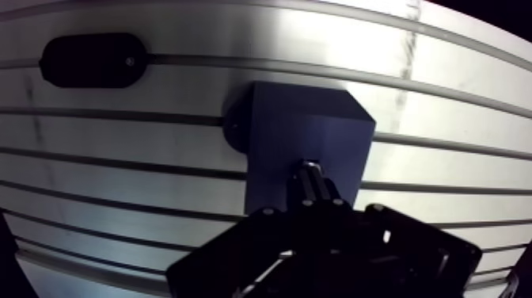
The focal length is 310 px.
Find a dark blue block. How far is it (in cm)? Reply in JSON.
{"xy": [311, 124], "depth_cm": 17.1}
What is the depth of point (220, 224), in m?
0.30
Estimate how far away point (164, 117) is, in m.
0.25
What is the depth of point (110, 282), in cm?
34.0
